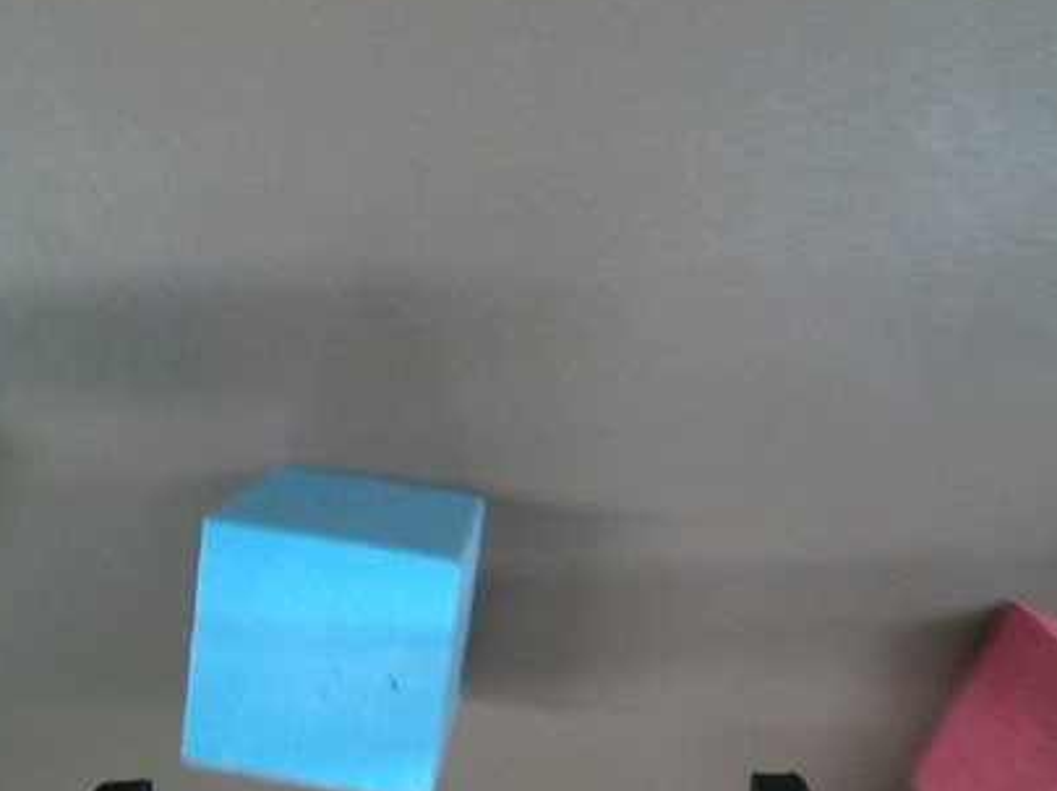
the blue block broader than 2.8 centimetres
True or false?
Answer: True
